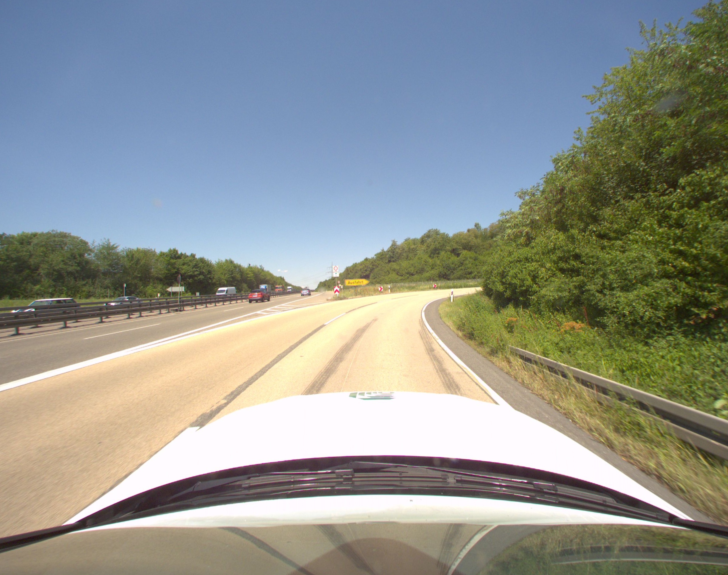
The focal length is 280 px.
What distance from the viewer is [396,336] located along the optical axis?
8137mm

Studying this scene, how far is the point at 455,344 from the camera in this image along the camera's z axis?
23.2 feet

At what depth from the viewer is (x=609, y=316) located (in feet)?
19.1

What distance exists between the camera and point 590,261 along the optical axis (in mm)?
7945

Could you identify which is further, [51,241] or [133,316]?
[51,241]

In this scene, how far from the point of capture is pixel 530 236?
12918 millimetres

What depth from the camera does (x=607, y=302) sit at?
6542mm

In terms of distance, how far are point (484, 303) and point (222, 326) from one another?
12611mm

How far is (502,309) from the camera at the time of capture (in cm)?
1177

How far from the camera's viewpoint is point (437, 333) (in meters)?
8.57

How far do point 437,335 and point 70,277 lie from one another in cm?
8090

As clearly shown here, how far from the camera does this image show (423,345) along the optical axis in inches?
270

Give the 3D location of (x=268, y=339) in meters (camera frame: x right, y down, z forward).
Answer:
(-2.70, 1.45, 7.96)

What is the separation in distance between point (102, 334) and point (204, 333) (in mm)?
4722

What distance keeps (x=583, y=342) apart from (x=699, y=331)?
5.96ft

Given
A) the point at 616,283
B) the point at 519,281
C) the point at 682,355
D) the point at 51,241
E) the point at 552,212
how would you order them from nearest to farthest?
the point at 682,355
the point at 616,283
the point at 519,281
the point at 552,212
the point at 51,241

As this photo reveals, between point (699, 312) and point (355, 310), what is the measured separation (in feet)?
41.1

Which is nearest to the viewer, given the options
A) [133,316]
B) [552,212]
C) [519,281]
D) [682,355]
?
[682,355]

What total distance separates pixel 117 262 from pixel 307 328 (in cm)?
7417

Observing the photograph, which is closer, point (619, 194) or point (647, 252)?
point (647, 252)

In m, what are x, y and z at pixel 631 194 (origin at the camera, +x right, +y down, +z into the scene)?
(7.25, -2.48, 7.46)

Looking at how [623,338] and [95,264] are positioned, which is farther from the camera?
[95,264]

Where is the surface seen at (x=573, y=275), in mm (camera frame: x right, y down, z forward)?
(7003, -404, 9228)
